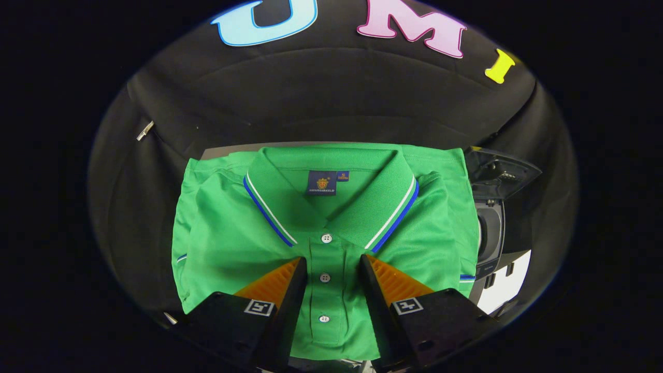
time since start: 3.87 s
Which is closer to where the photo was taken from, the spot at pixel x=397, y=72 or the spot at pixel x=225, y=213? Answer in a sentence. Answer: The spot at pixel x=225, y=213 is nearer the lens.
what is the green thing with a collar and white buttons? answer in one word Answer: shirt
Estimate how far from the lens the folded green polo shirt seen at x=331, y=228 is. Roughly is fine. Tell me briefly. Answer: Maybe 15 centimeters.
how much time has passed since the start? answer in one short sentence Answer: 3.87 s have passed since the start.
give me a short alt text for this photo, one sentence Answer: a gripper's view of a folded green polo shirt against black fabric.
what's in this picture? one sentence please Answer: a green polo shirt lies folded in front of two gripper fingers, with black fabric behind it and some colorful letters at the top.
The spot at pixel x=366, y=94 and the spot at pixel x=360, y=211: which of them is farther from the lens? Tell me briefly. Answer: Looks like the spot at pixel x=366, y=94.
